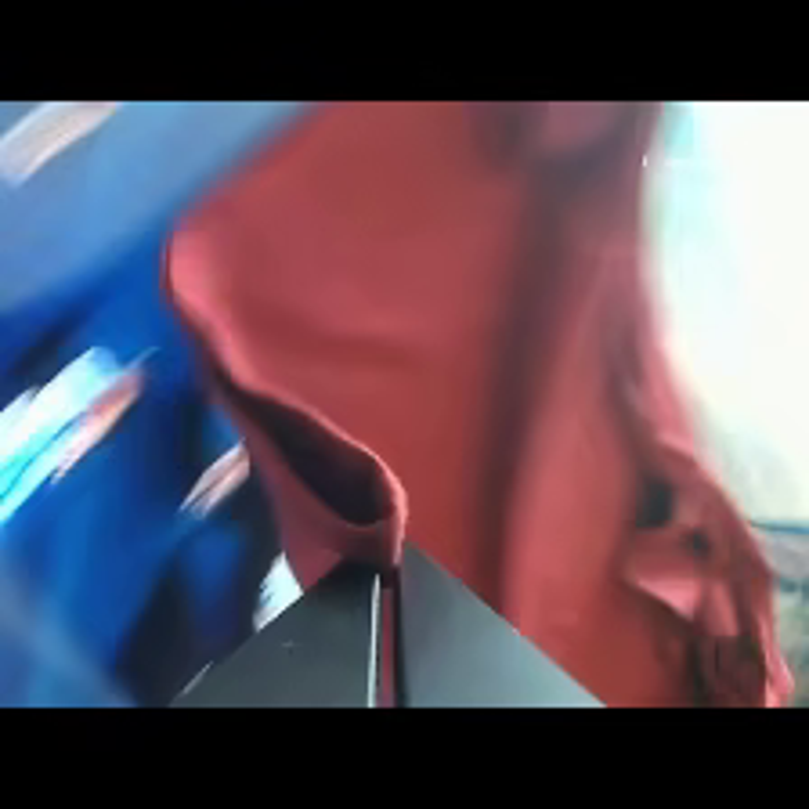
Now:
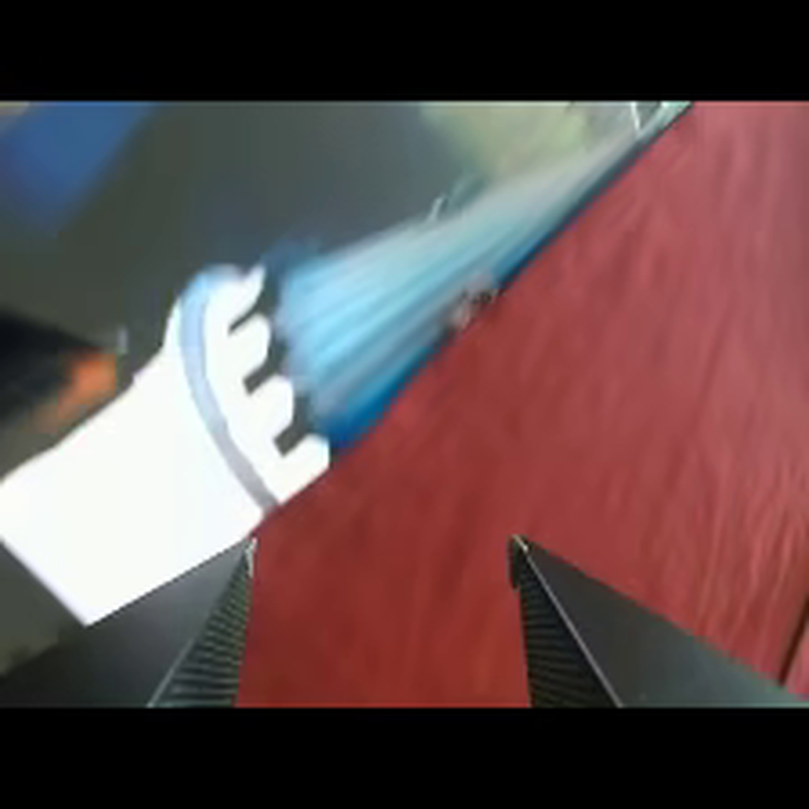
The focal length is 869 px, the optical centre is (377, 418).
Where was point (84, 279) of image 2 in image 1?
out of view
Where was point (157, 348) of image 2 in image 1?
out of view
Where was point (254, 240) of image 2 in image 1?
out of view
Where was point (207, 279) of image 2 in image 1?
out of view
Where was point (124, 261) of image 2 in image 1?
out of view
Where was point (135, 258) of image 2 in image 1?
out of view
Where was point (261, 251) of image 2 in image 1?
out of view
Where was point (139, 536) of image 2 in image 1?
out of view
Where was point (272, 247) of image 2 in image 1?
out of view
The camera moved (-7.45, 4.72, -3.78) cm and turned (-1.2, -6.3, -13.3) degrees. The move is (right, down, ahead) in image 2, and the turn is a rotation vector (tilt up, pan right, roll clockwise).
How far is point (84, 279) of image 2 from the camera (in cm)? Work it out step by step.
In image 1: out of view, so can't triangulate
Depth by eye ≈ 20.7 cm
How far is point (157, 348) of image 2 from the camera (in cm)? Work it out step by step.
In image 1: out of view, so can't triangulate
Depth by eye ≈ 22.3 cm
